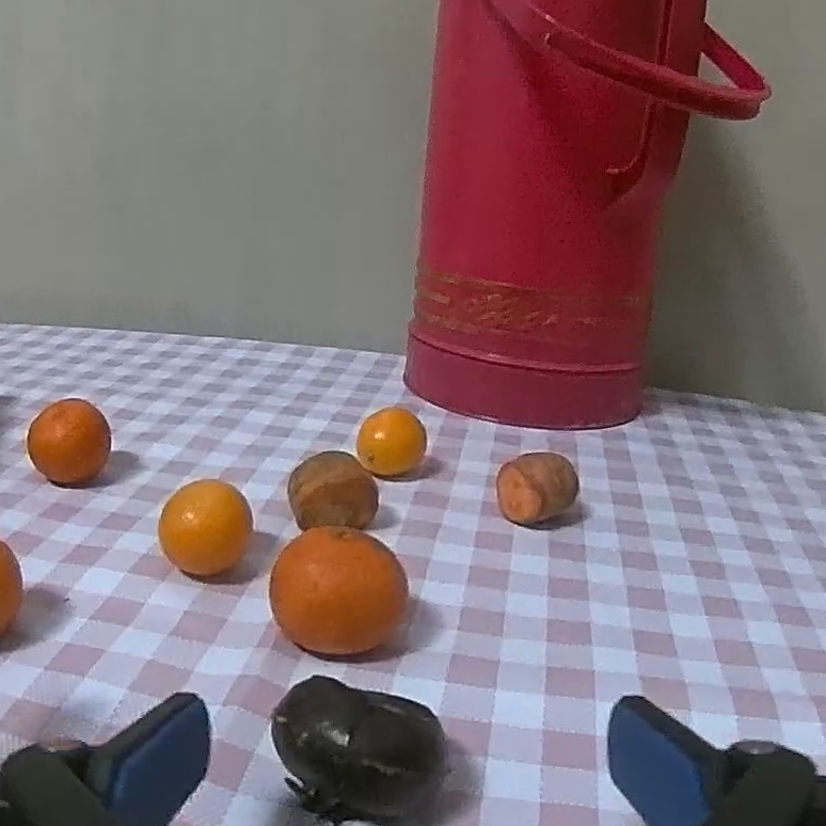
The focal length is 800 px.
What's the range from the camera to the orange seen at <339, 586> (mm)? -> roughly 228 mm
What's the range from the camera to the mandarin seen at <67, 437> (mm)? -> roughly 323 mm
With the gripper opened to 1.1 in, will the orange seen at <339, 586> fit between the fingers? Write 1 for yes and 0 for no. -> 0
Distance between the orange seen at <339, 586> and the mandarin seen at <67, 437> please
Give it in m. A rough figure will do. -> roughly 0.17 m
